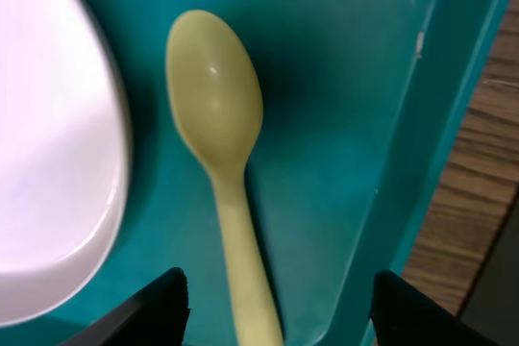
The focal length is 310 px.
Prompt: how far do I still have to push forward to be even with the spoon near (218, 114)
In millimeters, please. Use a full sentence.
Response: The approach-axis offset between the TCP and the spoon near (218, 114) is 32 millimeters.

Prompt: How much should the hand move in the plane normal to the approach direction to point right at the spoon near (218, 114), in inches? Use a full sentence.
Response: Aligning the claw with the spoon near (218, 114) in gripper coordinates takes 0.8 inches left and 1.8 inches up.

